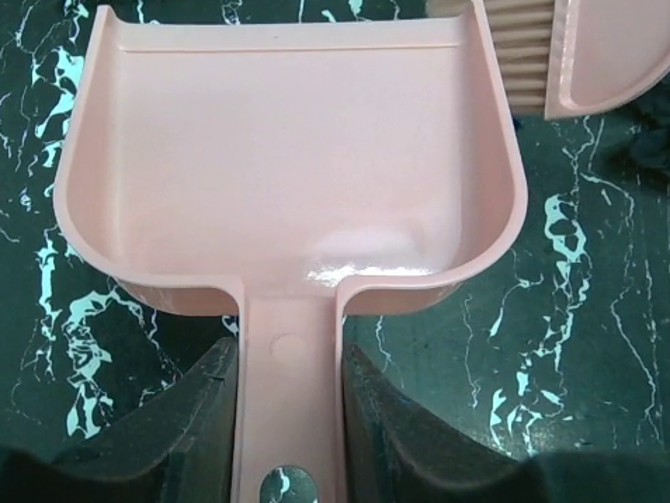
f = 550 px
> Which is the more faraway one, the spot at column 277, row 160 or the spot at column 596, row 184? Answer in a sentence.
Measured from the camera, the farther of the spot at column 277, row 160 and the spot at column 596, row 184 is the spot at column 596, row 184.
> How much more distant than the spot at column 379, row 96 is the spot at column 11, row 267? No need to be exact. Answer in a sentence.
The depth gap between the spot at column 379, row 96 and the farther spot at column 11, row 267 is 0.11 m.
> Tell me the distance between the camera and the spot at column 253, row 271. No need to be exact. Answer in a sentence.
The range from the camera to the spot at column 253, row 271 is 0.18 m.
